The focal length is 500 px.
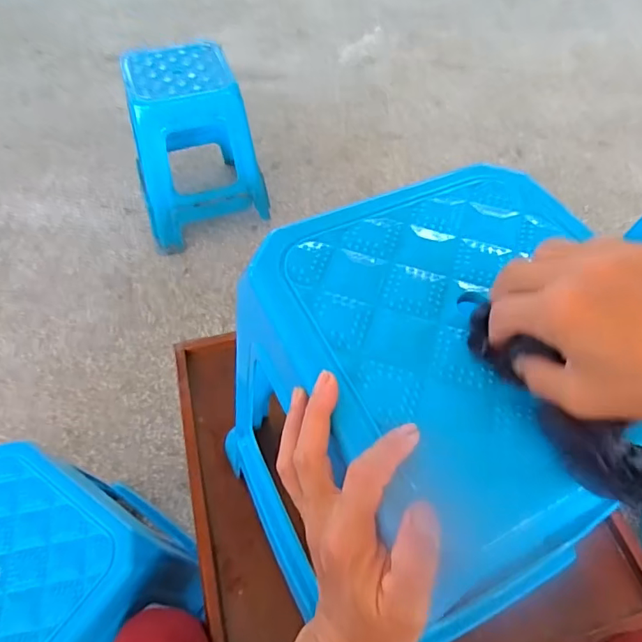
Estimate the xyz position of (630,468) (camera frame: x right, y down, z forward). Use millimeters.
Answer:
(167, 80, 267)

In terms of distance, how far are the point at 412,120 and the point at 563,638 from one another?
1864mm

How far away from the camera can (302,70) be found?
2411 millimetres

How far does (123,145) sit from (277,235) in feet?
5.96

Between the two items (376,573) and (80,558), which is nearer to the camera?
(376,573)

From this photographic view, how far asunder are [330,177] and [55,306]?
3.421 ft

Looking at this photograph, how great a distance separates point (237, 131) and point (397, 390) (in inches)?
49.52

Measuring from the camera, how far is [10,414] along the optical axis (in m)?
1.24

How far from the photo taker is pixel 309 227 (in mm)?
392

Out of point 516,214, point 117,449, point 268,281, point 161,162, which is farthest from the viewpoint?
point 161,162

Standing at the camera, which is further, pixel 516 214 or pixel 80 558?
pixel 80 558

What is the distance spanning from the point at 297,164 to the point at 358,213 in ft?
5.17

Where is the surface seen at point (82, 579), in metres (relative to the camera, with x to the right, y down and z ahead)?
(-0.282, 0.306, 0.585)

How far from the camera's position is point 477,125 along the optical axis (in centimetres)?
205.1

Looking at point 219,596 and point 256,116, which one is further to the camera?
point 256,116

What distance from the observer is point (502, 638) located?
62.8 centimetres

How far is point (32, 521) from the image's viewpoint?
0.63 metres

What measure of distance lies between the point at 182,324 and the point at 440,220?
3.764 ft

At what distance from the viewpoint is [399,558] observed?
0.25 metres

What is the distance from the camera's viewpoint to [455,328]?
340mm

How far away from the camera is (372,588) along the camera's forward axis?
0.26m

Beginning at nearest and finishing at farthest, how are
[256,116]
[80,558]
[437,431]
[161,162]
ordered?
1. [437,431]
2. [80,558]
3. [161,162]
4. [256,116]

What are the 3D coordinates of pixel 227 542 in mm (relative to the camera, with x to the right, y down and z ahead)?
(-128, 303, 677)
